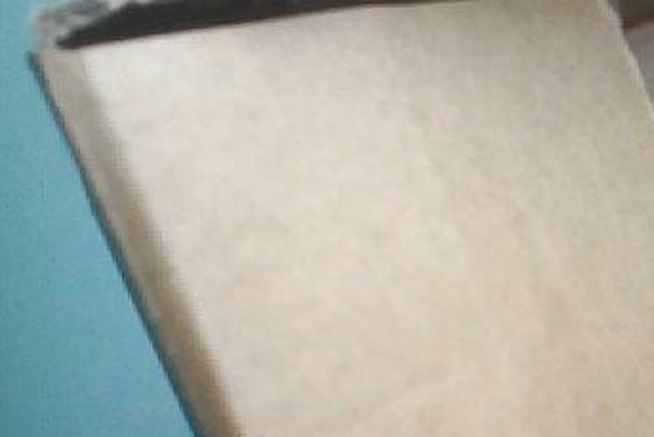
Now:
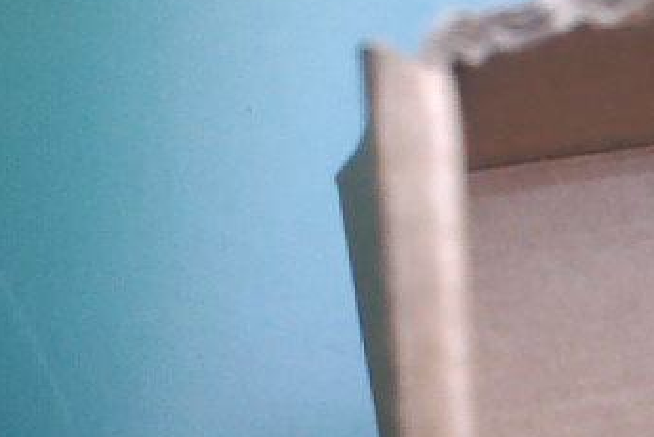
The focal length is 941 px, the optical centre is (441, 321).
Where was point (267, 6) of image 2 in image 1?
hidden
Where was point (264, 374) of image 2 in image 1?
[135, 427]
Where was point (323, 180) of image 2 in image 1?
hidden
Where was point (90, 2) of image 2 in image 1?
out of view
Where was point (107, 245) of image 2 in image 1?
out of view
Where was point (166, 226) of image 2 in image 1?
[11, 313]
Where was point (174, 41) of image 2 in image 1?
out of view
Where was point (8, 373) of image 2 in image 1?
out of view
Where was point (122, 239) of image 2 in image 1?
out of view
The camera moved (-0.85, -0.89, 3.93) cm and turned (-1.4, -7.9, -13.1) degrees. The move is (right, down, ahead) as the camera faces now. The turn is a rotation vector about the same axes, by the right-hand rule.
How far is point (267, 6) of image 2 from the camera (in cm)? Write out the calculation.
In image 1: hidden, so can't triangulate
Depth by eye ≈ 36.0 cm
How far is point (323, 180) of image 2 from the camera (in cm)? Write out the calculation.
In image 1: hidden, so can't triangulate
Depth by eye ≈ 34.5 cm
